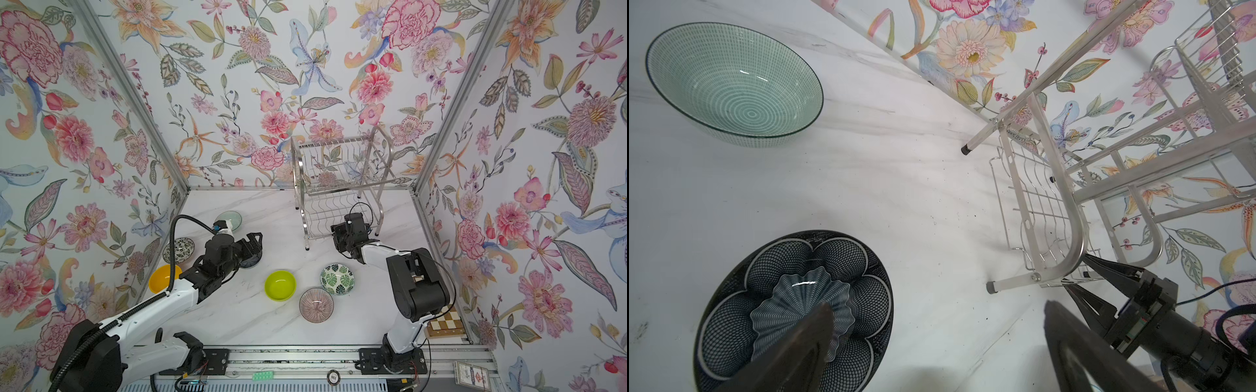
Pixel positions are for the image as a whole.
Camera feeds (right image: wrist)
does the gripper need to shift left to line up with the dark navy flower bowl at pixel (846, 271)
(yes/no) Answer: Yes
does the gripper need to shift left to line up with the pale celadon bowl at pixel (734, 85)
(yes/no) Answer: Yes
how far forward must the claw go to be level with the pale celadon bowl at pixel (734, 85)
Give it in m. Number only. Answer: 0.180
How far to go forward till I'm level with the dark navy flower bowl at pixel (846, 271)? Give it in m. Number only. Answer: 0.088
